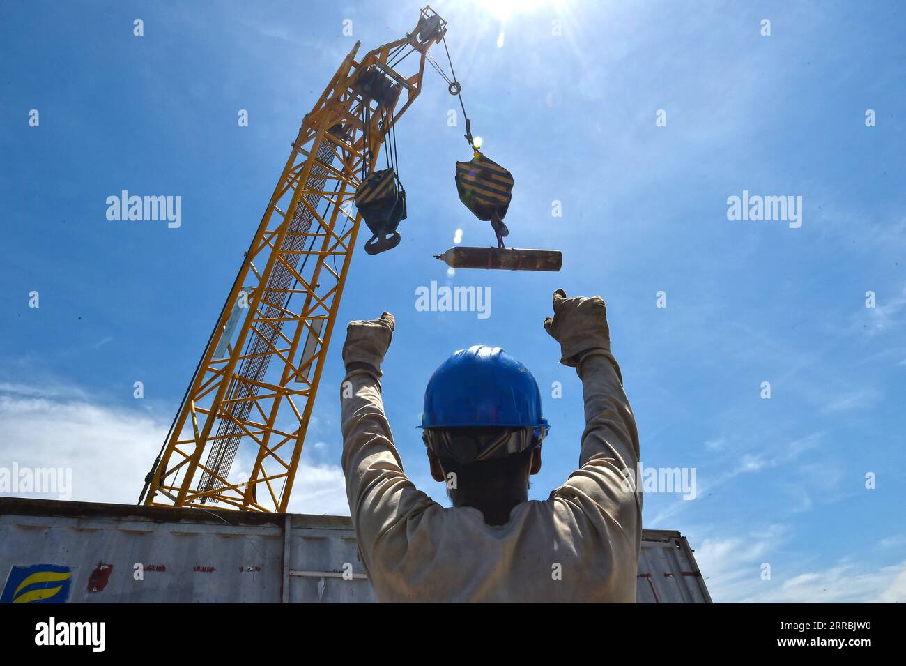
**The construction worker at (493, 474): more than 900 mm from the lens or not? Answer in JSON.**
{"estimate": true}

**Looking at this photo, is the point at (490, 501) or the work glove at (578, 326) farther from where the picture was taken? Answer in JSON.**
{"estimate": "work glove at (578, 326)"}

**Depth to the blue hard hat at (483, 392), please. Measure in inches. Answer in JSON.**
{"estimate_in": 50.2}

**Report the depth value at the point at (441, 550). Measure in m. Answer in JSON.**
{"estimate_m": 1.081}

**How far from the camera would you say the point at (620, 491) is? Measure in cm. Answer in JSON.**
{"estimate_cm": 112.2}

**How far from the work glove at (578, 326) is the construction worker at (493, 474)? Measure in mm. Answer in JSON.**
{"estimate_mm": 396}

